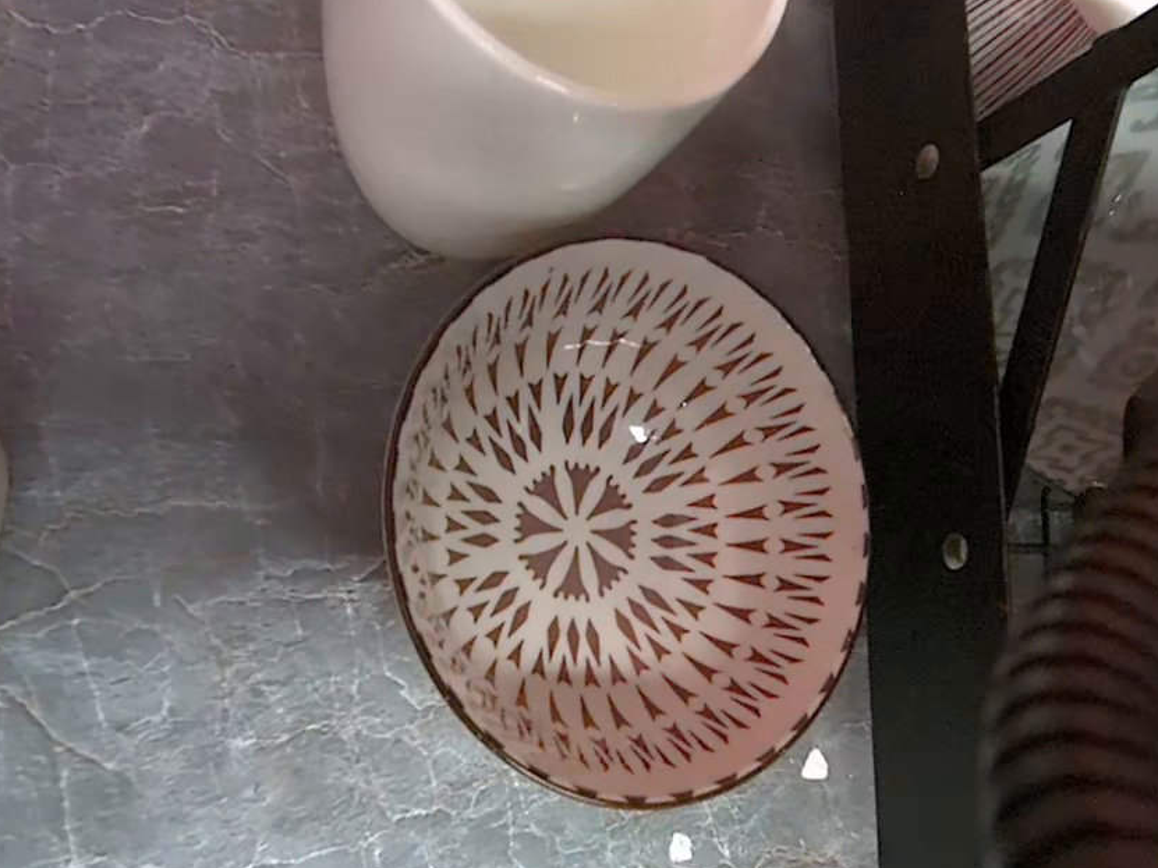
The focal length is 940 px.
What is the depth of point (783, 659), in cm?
22.3
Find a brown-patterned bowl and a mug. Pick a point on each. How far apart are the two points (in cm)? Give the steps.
Brown-patterned bowl: pixel (622, 468), depth ≈ 24.7 cm
Mug: pixel (510, 91), depth ≈ 15.5 cm
Gap in the image plane ≈ 5.7 cm
Depth gap = 24.7 − 15.5 = 9.2 cm
Total distance = √(gap in the image plane² + depth gap²) = √(5.7² + 9.2²) = 10.8 cm
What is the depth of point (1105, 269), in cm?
29.0
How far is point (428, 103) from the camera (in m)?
0.168
